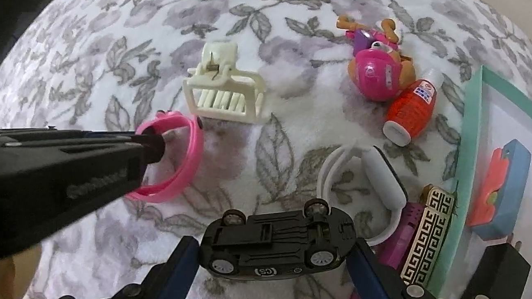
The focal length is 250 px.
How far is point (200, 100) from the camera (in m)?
0.177
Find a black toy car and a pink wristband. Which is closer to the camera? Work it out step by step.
Black toy car: pixel (312, 239), depth ~ 10.8 cm
Pink wristband: pixel (164, 191), depth ~ 14.0 cm
Comparison: 10.8 < 14.0
Answer: black toy car
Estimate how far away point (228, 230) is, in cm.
11.7
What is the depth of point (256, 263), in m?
0.105
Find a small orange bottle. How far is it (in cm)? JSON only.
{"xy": [410, 111], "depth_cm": 14.2}
